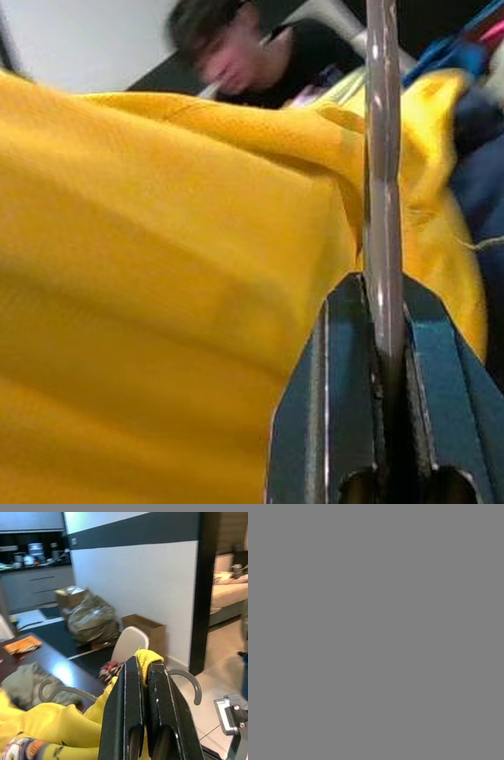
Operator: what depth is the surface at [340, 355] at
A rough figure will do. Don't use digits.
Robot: Seventy-nine millimetres.
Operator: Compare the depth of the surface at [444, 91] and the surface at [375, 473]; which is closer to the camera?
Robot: The surface at [375, 473].
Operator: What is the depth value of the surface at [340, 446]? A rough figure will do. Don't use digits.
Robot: Sixty-eight millimetres.
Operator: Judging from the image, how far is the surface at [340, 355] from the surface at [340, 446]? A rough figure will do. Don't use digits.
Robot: Fourteen millimetres.
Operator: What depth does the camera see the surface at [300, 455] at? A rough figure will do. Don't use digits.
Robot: Sixty-nine millimetres.
